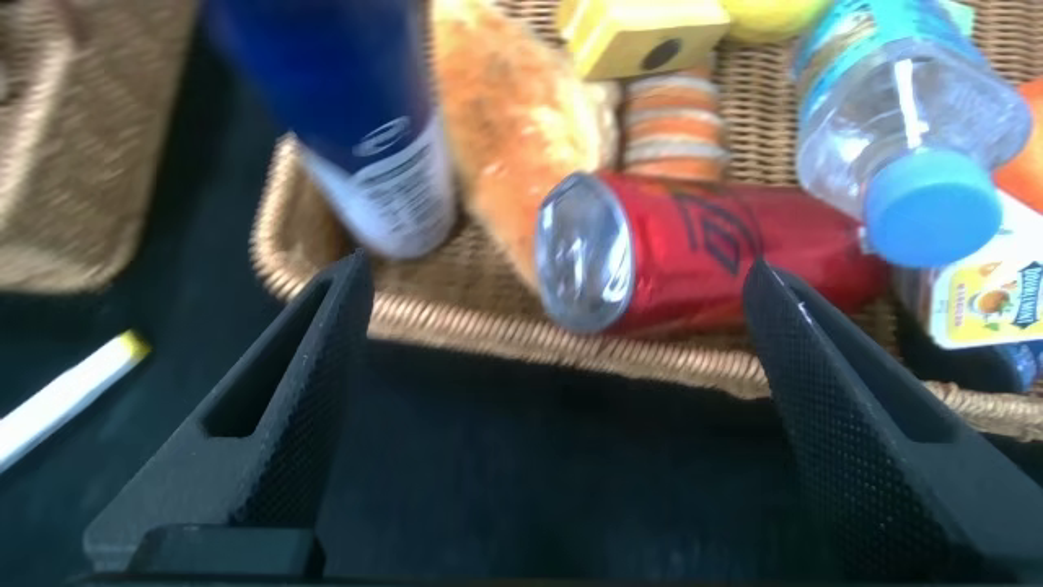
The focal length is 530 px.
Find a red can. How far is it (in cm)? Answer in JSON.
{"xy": [649, 243], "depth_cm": 16.0}
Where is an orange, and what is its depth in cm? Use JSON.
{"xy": [1012, 185], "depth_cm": 21.6}
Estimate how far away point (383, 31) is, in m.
0.112
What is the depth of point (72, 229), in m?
0.229
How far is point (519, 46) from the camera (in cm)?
22.0
